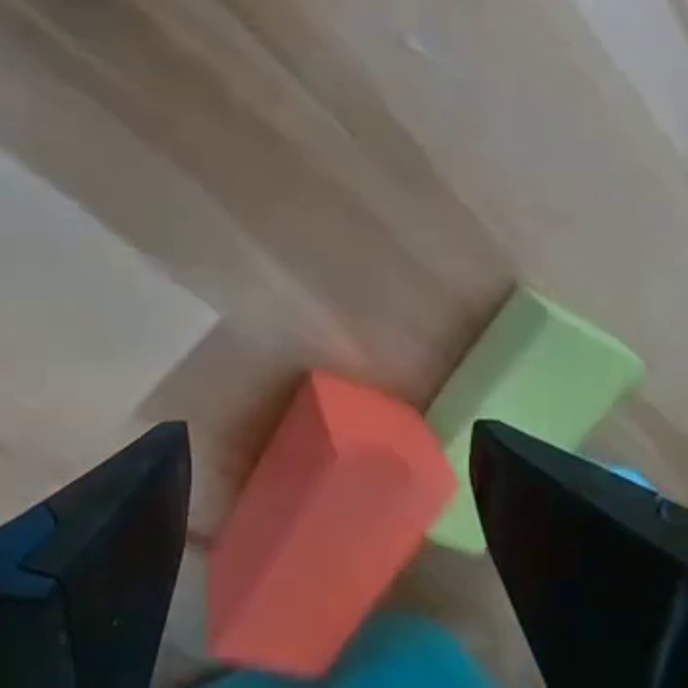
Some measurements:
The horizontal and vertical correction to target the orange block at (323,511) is 0 cm left and 2 cm down.
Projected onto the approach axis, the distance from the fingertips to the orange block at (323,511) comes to 1 cm.
